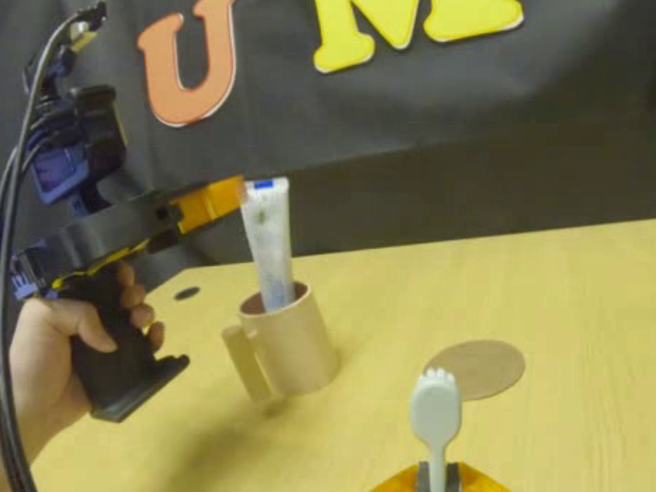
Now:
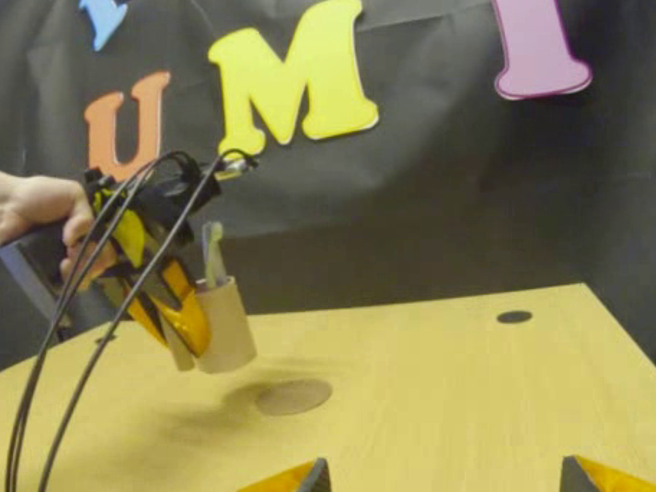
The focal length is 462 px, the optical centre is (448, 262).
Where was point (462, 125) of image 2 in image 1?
[628, 29]
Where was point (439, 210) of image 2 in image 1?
[601, 126]
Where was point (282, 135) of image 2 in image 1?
[397, 39]
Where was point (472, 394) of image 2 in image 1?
out of view
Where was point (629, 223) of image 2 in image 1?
out of view
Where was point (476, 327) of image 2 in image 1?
out of view
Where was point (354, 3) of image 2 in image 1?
out of view
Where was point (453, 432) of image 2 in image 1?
out of view
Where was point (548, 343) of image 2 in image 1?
out of view
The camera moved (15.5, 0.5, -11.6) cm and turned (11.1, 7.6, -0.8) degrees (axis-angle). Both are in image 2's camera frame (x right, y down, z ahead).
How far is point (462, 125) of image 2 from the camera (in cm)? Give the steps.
In image 1: (628, 29)
Lens distortion: too large to triangulate
Depth by eye ≈ 74.0 cm
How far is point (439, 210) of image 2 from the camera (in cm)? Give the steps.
In image 1: (601, 126)
Lens distortion: too large to triangulate
Depth by eye ≈ 79.6 cm
